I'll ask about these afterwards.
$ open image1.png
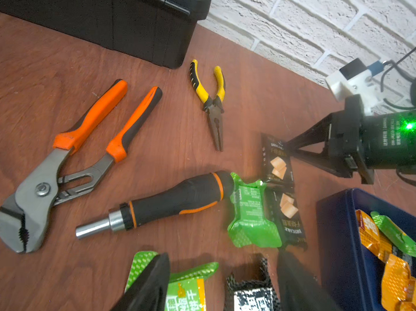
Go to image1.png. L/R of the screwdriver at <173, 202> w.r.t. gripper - left
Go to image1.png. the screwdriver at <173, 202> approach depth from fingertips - 3 in
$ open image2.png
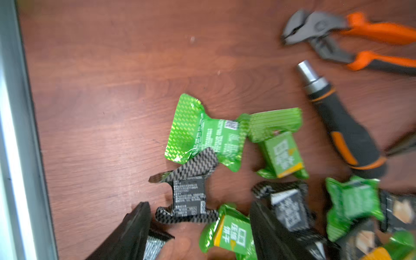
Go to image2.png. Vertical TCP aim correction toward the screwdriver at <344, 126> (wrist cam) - up
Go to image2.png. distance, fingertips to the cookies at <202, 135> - 3 in
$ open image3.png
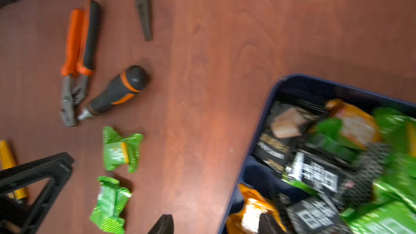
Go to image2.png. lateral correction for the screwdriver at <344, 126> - 6 in to the right
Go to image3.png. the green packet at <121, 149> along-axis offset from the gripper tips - 6 in
